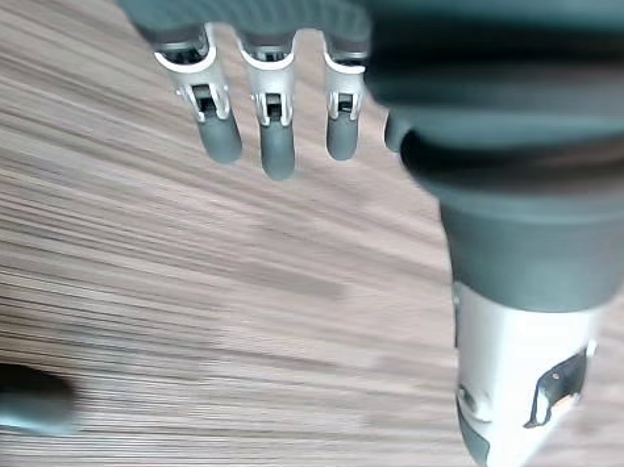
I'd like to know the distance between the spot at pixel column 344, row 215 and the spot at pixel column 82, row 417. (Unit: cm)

approx 47.6 centimetres

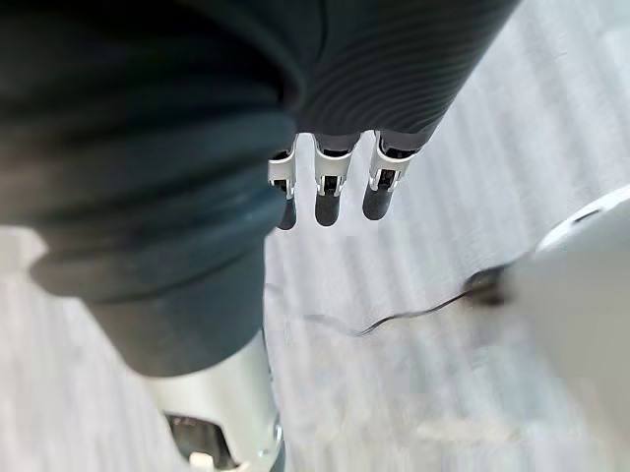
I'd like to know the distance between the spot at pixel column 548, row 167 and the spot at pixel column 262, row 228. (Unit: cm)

approx 57.7 centimetres

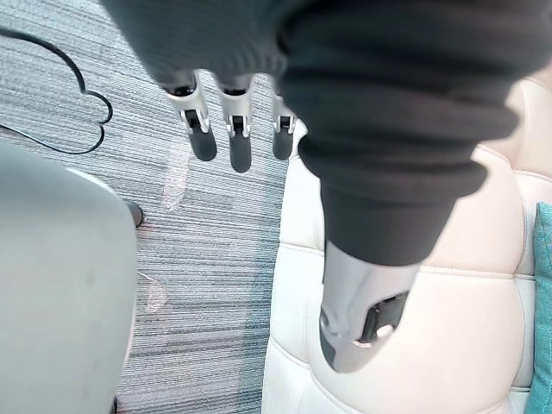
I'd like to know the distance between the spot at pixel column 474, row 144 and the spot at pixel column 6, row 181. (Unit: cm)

approx 16.5 centimetres

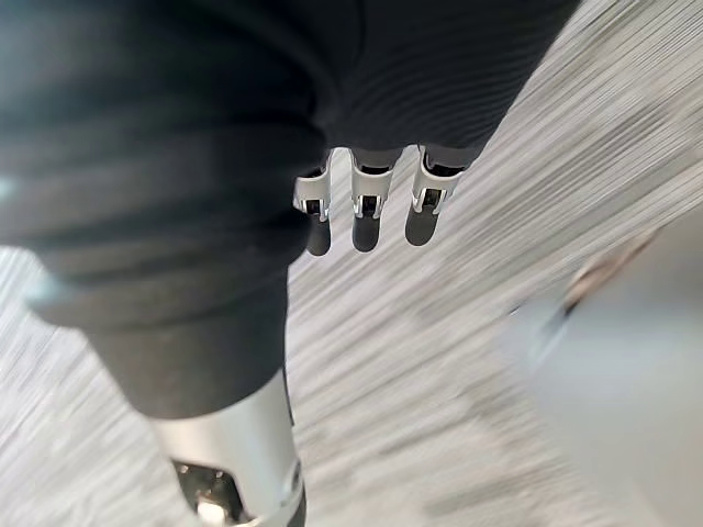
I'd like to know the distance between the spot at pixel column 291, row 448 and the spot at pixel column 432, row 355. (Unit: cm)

approx 58.5 centimetres

